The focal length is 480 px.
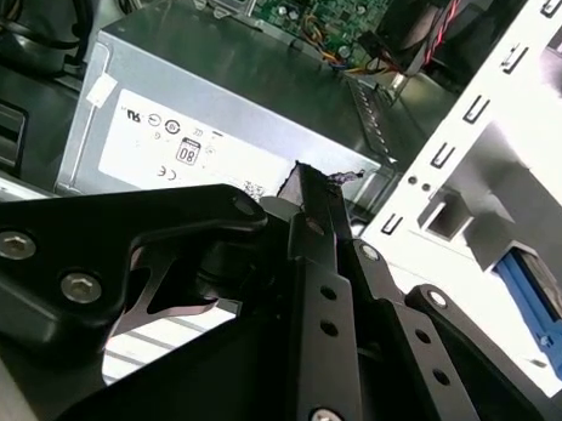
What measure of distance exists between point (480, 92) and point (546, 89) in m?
0.207

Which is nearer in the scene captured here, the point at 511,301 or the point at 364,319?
the point at 364,319

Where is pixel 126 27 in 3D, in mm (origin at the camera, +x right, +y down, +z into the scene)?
(-66, -79, 207)

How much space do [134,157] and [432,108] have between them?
0.139 metres

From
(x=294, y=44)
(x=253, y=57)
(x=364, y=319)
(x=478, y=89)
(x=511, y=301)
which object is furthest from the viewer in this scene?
(x=511, y=301)

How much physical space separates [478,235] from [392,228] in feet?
0.734

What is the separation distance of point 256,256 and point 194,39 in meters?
0.162

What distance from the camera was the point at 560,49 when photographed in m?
0.299

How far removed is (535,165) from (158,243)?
367mm

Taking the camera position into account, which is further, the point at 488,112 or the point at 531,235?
the point at 531,235

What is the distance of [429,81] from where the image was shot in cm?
24.9

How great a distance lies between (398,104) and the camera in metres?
0.291

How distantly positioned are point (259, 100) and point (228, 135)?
20mm

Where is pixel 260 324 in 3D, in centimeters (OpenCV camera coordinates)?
(-0.4, 2.1, 8.7)

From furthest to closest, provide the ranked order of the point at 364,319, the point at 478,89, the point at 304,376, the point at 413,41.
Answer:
the point at 413,41, the point at 478,89, the point at 364,319, the point at 304,376

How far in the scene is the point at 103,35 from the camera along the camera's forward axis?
0.191 m

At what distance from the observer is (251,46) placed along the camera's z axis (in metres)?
0.282

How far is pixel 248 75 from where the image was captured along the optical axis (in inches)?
9.09

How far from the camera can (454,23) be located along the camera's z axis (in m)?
0.187

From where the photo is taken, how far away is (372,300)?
102 mm

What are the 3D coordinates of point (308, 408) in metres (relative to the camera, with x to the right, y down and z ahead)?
(0.004, 0.026, 0.062)

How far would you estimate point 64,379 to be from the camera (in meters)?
0.068

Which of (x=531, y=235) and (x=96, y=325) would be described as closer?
(x=96, y=325)
